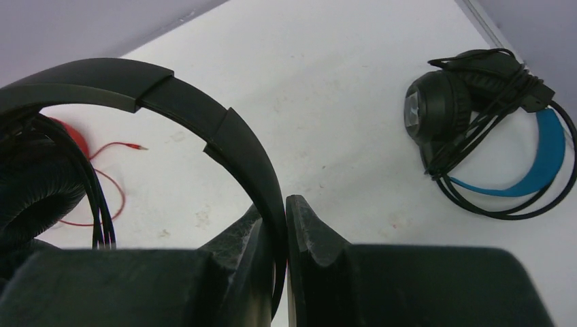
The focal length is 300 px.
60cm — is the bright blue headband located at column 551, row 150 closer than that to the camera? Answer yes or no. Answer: Yes
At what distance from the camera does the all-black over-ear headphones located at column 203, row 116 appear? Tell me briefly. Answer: Roughly 8.6cm.
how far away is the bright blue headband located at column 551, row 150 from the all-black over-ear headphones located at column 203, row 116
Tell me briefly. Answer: Straight line: 46.0cm.
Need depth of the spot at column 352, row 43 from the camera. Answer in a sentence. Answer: It's 48.7cm away.
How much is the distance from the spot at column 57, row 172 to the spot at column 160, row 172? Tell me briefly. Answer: About 37.8cm apart.
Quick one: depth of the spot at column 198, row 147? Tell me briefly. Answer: Approximately 49.1cm.
